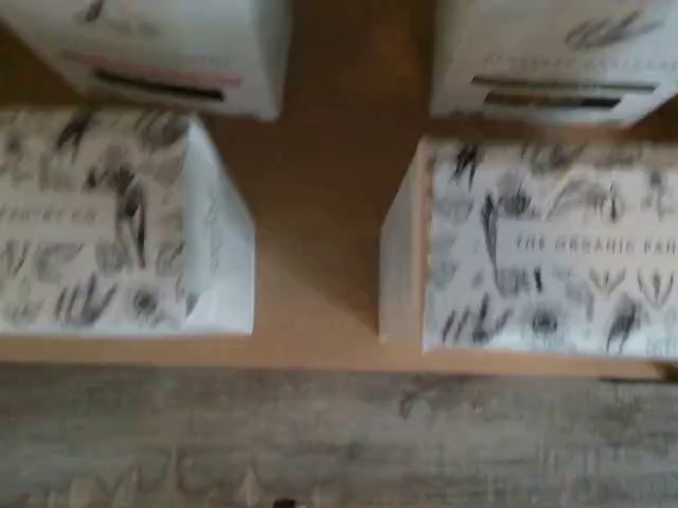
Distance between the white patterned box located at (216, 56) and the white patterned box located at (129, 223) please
14.6cm
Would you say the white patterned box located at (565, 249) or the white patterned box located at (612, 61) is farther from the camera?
The white patterned box located at (612, 61)
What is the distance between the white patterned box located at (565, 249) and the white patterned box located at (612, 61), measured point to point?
15.8cm
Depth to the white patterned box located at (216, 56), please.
30.5cm
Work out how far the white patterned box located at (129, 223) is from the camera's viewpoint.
18.7cm
